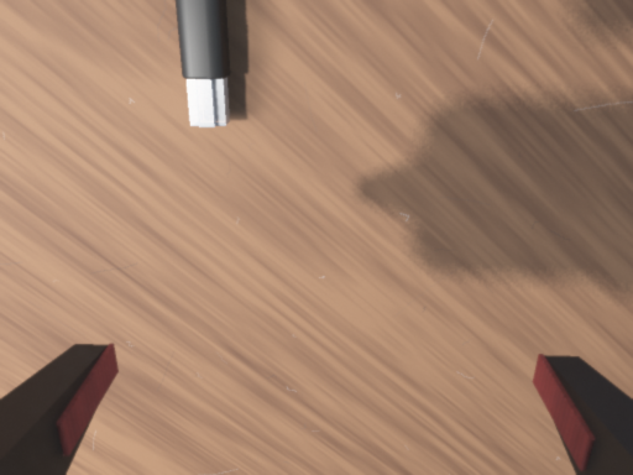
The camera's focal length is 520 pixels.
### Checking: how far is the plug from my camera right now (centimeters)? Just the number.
15.8

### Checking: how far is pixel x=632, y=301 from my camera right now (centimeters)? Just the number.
20.1

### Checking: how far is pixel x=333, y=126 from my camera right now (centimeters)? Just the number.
17.9

